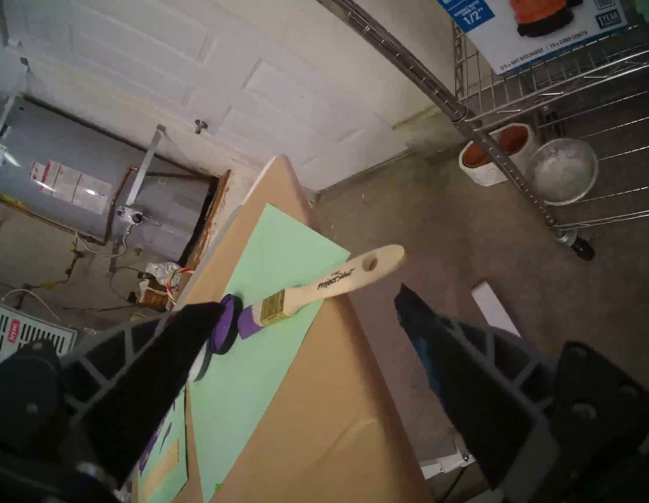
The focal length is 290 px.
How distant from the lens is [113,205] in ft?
4.731

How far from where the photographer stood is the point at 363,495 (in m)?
0.130

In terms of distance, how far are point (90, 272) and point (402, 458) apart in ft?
7.825

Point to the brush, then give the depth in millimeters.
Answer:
(324,284), 206 millimeters

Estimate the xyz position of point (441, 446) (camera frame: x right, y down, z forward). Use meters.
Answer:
(0.319, 0.529, 0.736)

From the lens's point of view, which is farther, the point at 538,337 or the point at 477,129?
the point at 538,337

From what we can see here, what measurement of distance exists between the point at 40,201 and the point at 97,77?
77.6 cm

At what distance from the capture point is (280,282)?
28.0cm

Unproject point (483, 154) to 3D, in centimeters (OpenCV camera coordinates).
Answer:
(54.7, -32.6, 94.2)

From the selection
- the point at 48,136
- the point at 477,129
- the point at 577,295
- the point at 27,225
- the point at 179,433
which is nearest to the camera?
the point at 179,433

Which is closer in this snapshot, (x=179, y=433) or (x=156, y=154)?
(x=179, y=433)

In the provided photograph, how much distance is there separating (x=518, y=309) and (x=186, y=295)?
2.783 feet

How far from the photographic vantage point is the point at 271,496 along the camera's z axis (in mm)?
178

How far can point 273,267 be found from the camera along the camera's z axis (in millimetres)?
308

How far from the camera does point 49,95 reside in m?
1.276

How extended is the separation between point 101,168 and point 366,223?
1.513m

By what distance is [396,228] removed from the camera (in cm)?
125.0

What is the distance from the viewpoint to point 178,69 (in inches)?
42.58
